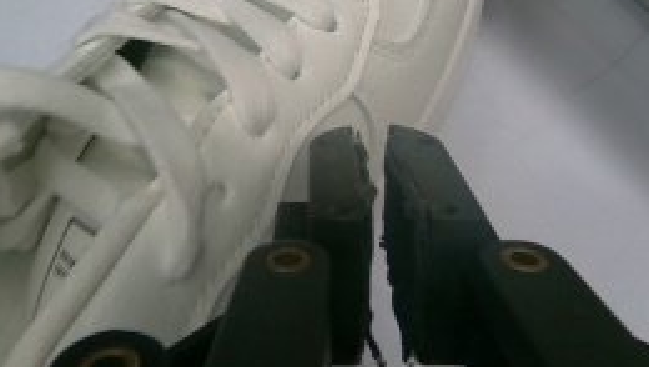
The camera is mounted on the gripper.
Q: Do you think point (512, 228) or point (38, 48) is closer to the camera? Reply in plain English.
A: Point (512, 228) is nearer the lens.
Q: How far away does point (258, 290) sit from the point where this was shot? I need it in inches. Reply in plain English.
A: The depth is 2.6 inches.
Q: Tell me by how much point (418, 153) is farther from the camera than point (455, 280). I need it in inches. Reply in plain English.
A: Around 1.0 inches, I think.
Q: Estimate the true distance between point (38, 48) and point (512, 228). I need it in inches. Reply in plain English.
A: Roughly 7.5 inches in a straight line.
